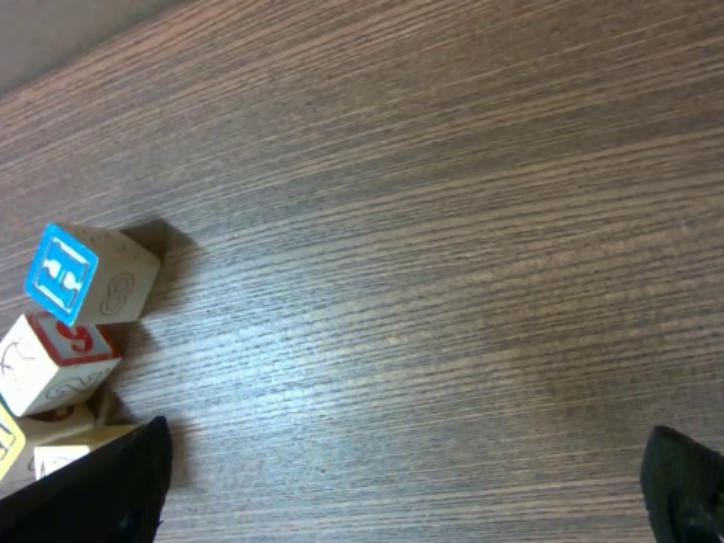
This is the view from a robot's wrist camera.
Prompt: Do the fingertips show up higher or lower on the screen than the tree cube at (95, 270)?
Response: The fingertips are lower in the shot.

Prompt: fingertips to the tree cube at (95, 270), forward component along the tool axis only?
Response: Estimated 8.9 centimetres.

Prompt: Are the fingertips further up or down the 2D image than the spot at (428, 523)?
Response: The fingertips are further up in the 2D image.

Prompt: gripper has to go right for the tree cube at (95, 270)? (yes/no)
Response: no

